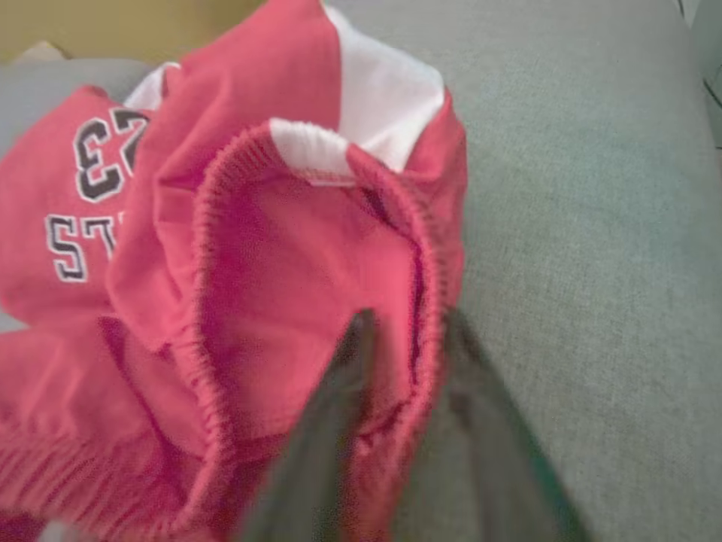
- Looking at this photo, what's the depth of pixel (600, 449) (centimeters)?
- 11.4 cm.
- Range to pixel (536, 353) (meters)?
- 0.137 m.
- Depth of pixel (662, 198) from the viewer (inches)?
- 7.1 in.
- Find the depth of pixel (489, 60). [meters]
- 0.289 m.
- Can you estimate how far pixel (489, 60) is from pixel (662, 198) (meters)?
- 0.180 m.
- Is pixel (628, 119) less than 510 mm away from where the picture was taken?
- Yes.
